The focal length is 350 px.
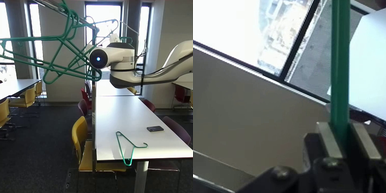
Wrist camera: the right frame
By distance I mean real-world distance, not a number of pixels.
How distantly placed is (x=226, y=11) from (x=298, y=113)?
50.17 inches

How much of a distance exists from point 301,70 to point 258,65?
45.4 cm

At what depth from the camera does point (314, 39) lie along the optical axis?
3.661m

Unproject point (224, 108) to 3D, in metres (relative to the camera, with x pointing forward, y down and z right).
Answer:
(3.495, 0.122, -0.654)

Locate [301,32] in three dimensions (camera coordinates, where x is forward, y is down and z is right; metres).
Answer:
(3.650, -0.658, 0.126)

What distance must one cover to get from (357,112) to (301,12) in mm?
1493

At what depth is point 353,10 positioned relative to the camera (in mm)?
3658

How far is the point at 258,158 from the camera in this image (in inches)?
141.54

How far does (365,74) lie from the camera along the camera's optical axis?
2.422 metres

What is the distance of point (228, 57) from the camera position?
356.2 cm

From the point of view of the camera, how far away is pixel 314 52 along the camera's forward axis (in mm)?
3679

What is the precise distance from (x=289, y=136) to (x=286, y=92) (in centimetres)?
45.6

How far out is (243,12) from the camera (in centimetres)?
358.3

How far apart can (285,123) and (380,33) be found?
1482 millimetres

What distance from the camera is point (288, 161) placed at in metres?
3.635

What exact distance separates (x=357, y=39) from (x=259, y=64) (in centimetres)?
113.9

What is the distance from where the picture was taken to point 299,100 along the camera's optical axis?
11.728 feet

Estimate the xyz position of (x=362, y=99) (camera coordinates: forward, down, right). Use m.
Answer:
(2.262, 0.019, 0.466)
